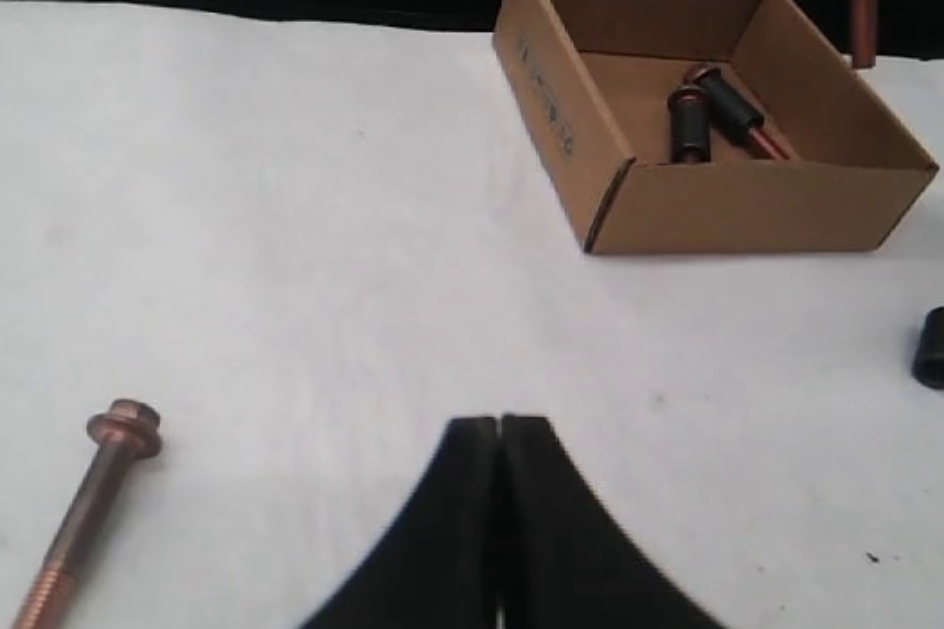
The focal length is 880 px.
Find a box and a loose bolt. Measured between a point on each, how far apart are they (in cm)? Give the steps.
Box: at (756, 207), depth: about 36.9 cm
Loose bolt: at (72, 545), depth: about 22.7 cm
Difference in the image plane: about 23.5 cm
Depth difference = 36.9 - 22.7 = 14.2 cm
Distance = sqrt(difference in the image plane^2 + depth difference^2) = sqrt(23.5^2 + 14.2^2) = 27.5 cm
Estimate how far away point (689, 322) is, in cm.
35.2
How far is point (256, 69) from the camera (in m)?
0.400
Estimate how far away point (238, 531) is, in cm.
24.8
